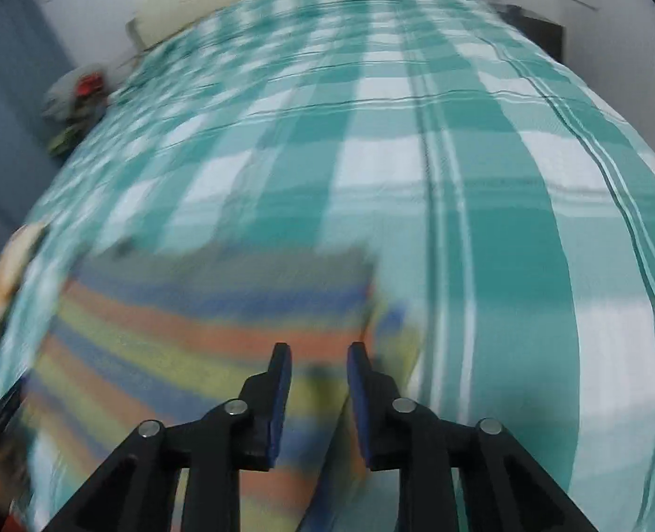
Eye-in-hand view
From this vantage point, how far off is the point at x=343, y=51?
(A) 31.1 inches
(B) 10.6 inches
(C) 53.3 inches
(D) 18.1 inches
D
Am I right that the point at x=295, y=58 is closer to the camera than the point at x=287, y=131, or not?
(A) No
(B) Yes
A
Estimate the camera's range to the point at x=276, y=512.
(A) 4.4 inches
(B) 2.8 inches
A
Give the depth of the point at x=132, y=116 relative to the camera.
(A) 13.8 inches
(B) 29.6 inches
B
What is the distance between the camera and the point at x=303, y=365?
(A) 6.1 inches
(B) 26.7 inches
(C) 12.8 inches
A
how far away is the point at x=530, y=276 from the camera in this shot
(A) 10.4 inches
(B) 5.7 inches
B
